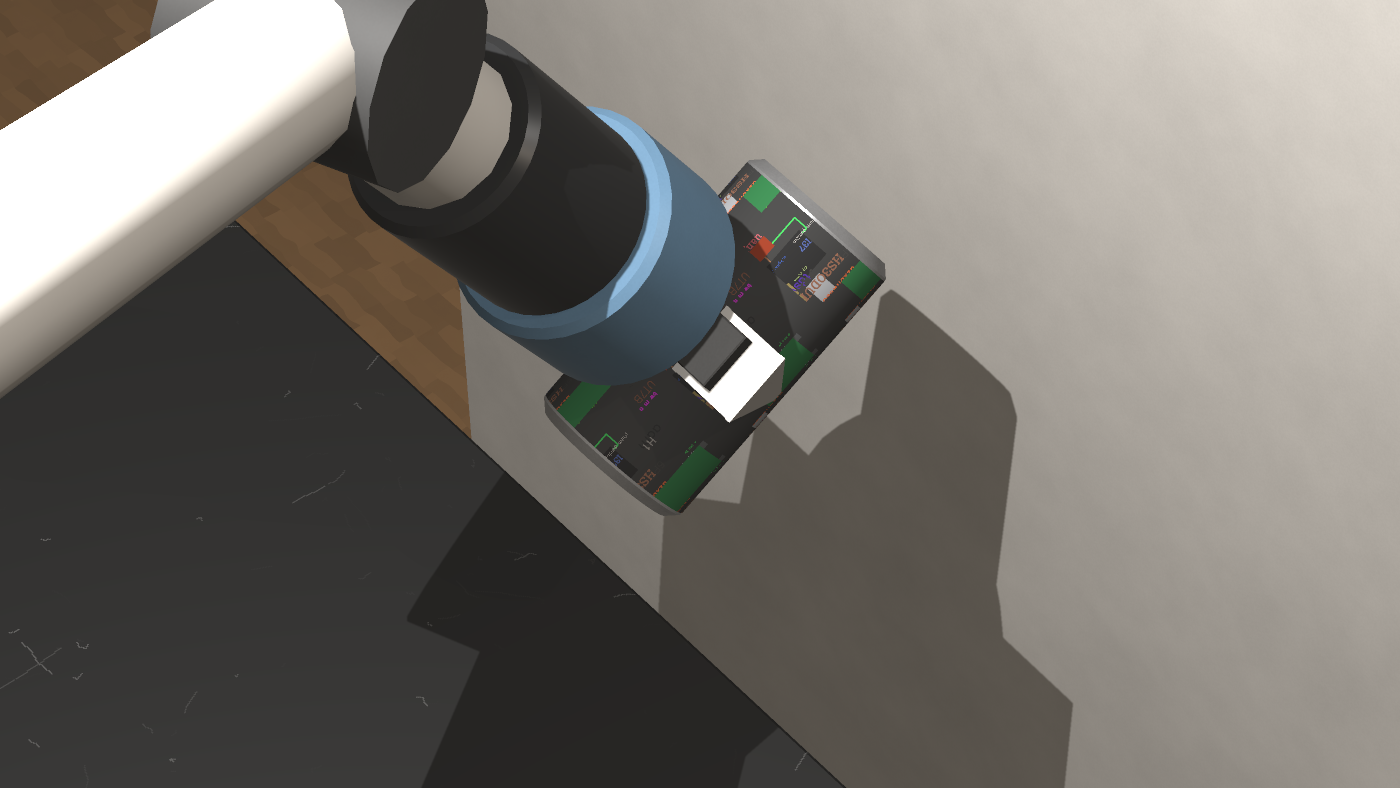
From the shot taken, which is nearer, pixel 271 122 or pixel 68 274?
pixel 68 274

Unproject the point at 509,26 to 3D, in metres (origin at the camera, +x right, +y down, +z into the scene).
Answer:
(-0.086, -0.167, 1.525)

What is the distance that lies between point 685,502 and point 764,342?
0.099m

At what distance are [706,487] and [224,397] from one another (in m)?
0.263

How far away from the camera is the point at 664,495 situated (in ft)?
3.956

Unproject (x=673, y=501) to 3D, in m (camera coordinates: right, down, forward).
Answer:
(-0.010, 0.039, 1.211)

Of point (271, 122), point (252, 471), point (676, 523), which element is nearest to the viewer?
point (271, 122)

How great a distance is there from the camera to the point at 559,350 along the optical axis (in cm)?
112.0

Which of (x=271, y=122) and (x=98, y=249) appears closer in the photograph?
(x=98, y=249)

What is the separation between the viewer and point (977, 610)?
1447 mm

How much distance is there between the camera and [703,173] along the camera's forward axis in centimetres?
144.9

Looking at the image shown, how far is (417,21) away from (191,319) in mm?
538

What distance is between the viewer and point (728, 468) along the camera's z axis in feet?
5.149

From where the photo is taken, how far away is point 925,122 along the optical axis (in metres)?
1.290

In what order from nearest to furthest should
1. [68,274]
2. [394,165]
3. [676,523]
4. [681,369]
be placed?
[68,274]
[394,165]
[681,369]
[676,523]

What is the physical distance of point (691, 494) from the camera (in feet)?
3.992

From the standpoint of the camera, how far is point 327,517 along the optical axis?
4.576 feet

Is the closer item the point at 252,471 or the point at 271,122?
the point at 271,122

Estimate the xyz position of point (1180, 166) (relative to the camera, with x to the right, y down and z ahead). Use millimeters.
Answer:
(168, -79, 1174)

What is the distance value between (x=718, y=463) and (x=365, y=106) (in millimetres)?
303

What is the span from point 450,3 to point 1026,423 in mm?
436

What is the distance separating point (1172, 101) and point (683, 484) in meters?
0.221

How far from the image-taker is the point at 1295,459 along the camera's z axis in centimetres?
120.6
